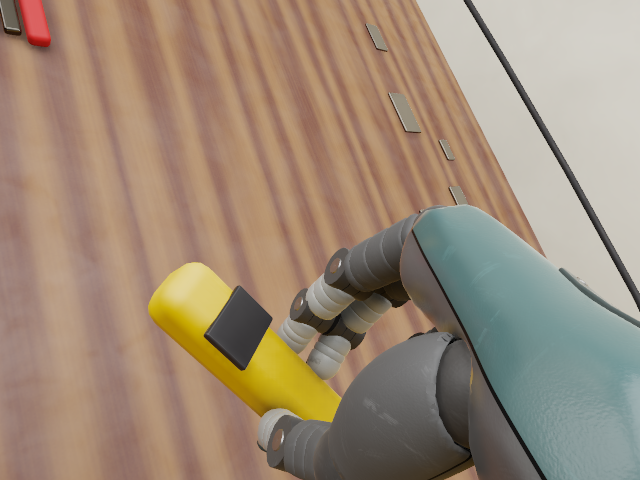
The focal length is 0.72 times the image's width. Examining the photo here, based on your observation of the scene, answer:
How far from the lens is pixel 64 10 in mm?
473

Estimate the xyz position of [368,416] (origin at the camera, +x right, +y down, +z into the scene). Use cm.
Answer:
(1.1, 3.9, 10.2)

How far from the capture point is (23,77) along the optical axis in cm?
41.8

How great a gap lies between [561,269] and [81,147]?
1.397 feet

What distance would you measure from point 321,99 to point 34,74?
0.35 metres

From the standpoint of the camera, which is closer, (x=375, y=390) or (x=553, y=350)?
(x=553, y=350)

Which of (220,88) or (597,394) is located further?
(220,88)

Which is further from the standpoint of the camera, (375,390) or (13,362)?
(13,362)

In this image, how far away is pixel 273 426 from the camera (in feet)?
0.53

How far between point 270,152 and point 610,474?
0.52 metres

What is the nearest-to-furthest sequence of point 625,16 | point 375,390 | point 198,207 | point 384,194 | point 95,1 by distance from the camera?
point 375,390, point 198,207, point 95,1, point 384,194, point 625,16

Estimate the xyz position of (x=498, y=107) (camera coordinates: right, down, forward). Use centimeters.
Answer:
(61.9, -46.0, 161.8)

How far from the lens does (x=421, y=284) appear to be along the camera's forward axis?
120 millimetres

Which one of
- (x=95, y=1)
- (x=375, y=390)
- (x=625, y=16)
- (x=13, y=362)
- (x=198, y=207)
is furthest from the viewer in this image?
(x=625, y=16)

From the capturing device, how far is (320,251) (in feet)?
1.76

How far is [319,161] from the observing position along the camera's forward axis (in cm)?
60.0

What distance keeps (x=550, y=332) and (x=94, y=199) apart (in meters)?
0.41

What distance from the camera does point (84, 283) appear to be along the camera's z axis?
0.37 m

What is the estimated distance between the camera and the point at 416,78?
848 mm

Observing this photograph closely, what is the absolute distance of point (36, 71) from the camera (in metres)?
0.43

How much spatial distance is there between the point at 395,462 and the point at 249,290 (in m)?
0.37

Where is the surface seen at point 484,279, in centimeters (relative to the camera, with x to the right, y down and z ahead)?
(3.6, 0.9, 10.1)

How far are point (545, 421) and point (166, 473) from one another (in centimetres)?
35.0
